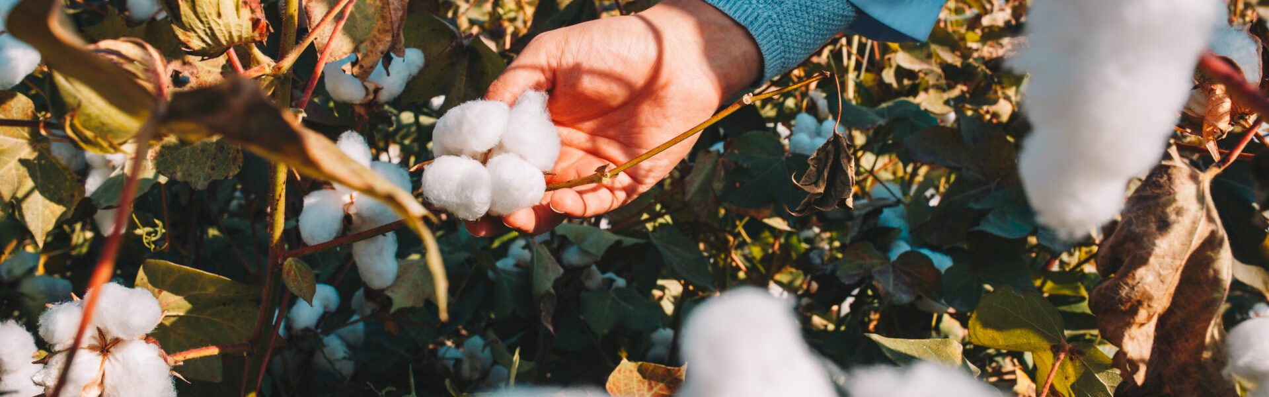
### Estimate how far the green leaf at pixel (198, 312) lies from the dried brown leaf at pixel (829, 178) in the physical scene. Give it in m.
They're about 0.368 metres apart.

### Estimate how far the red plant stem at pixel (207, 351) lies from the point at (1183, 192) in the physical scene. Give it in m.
They're about 0.523 metres apart.

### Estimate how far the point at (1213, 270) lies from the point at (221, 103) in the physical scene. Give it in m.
They're about 0.508 metres apart.

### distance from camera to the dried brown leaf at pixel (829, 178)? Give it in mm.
It's roughly 609 millimetres from the lens.

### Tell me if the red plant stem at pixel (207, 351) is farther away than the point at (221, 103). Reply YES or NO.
YES

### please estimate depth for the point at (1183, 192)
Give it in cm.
Approximately 56.1 centimetres.

